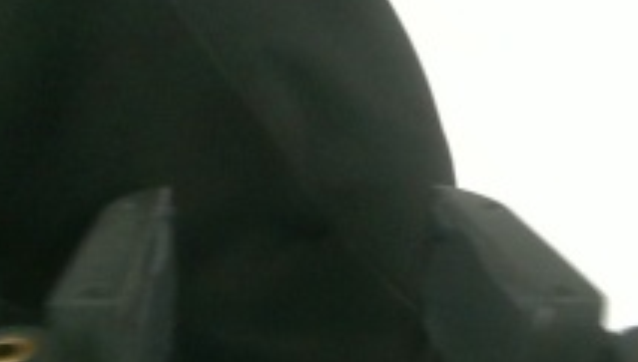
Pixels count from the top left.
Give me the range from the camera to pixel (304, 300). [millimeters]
About 123 mm from the camera.
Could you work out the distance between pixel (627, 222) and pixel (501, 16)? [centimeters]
roughly 7.1 cm
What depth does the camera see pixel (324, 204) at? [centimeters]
Maybe 14.3 cm.
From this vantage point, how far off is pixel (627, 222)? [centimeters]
About 17.8 cm from the camera.
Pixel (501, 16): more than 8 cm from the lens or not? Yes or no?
Yes.
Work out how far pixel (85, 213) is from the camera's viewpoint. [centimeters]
The camera is 11.9 cm from pixel (85, 213).
